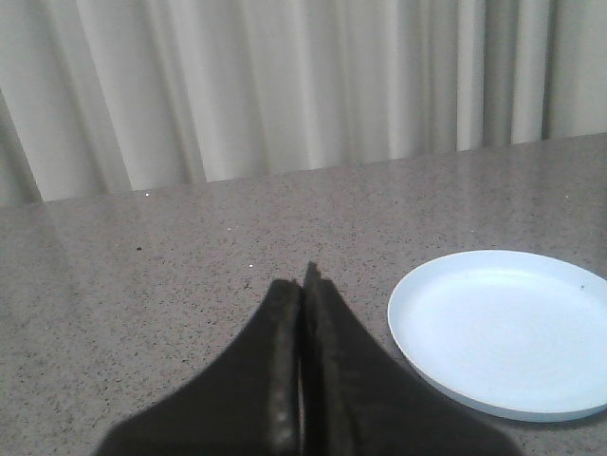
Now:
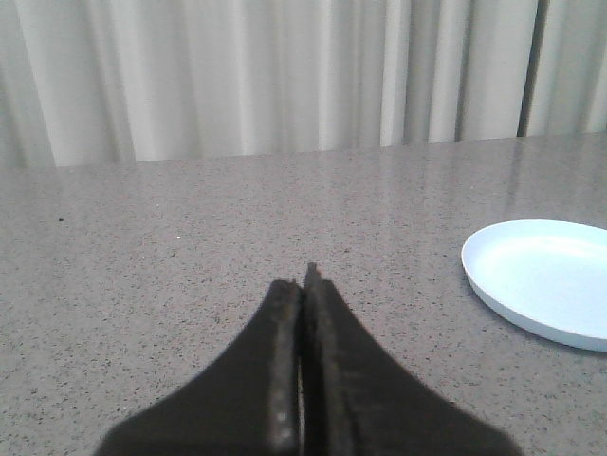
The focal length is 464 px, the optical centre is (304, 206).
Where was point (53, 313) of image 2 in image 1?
[134, 352]
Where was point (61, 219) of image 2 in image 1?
[139, 248]
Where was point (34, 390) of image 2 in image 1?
hidden
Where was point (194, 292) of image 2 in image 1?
hidden
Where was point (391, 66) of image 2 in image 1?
[465, 65]
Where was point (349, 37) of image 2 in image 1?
[418, 38]
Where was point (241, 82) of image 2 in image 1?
[306, 95]
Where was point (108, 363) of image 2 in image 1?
hidden
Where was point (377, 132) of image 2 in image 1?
[453, 136]
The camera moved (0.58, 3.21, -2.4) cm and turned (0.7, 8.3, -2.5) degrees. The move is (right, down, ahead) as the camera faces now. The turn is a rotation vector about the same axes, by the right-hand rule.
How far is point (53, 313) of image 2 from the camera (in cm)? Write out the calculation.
Same point in image 1: (134, 352)
Lens distortion: small
Corrected for the turn = (134, 352) rotated by (-0.7, -8.3, 2.5) degrees = (45, 359)
Shift in y = 359 - 313 = 46 px
Pixels from centre = 359 - 206 = 153 px
Depth = (focal length * move down - pixels from centre * move ahead) / shift = (464 * 3.21 - 153 * (-2.4)) / 46 = (1489.44 - (-367.2)) / 46 = 1856.64 / 46 = 40.4 cm
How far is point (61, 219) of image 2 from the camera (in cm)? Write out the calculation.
Same point in image 1: (139, 248)
Lens distortion: small
Corrected for the turn = (139, 248) rotated by (-0.7, -8.3, 2.5) degrees = (56, 247)
Shift in y = 247 - 219 = 28 px
Pixels from centre = 247 - 206 = 41 px
Depth = (focal length * move down - pixels from centre * move ahead) / shift = (464 * 3.21 - 41 * (-2.4)) / 28 = (1489.44 - (-98.4)) / 28 = 1587.84 / 28 = 56.7 cm
